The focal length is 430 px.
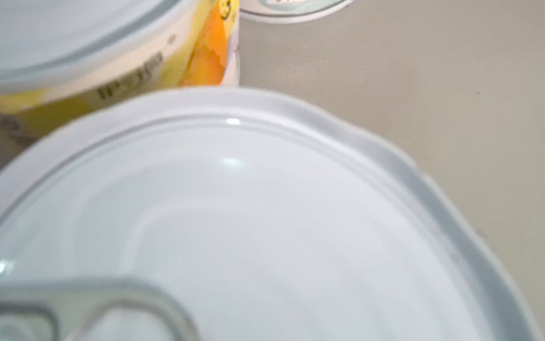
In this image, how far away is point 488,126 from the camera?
0.130 metres

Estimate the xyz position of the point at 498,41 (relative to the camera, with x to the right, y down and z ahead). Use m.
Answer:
(0.069, -0.038, 0.138)

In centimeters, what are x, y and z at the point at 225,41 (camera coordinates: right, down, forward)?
(-1.2, -3.1, 10.7)

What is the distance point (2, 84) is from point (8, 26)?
0.036 ft

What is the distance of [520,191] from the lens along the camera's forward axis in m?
0.125

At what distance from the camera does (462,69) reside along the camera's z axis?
5.32 inches

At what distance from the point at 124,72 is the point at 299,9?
80 millimetres

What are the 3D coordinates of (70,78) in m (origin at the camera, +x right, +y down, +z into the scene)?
(-0.031, -0.013, 0.063)

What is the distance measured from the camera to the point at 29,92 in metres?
0.063

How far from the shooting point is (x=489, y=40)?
0.139 metres

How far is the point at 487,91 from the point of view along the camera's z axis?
13.3 cm

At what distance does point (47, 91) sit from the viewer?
0.209 feet

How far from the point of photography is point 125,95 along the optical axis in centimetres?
7.3

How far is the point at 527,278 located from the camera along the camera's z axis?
11.8 centimetres
